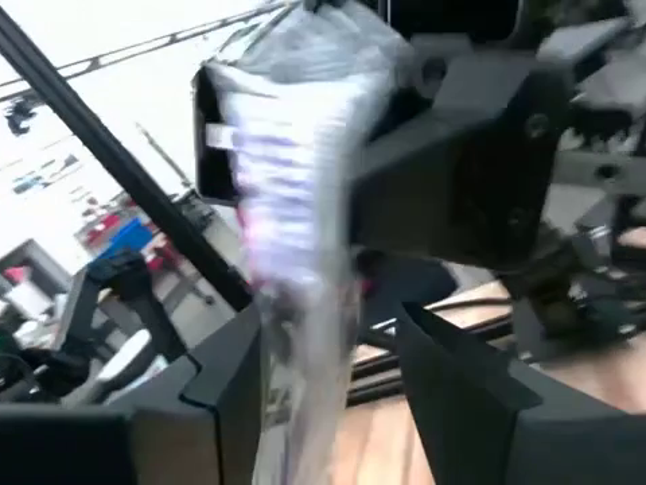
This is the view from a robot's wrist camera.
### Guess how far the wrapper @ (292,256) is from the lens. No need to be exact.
10 cm

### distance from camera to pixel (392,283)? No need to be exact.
153 cm

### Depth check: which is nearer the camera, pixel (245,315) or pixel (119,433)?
Pixel (119,433)

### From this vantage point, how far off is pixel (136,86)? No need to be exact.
394 cm

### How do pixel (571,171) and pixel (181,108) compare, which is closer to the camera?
Pixel (571,171)

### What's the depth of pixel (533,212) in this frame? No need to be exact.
12 cm

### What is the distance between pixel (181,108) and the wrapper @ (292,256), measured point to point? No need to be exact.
459 cm

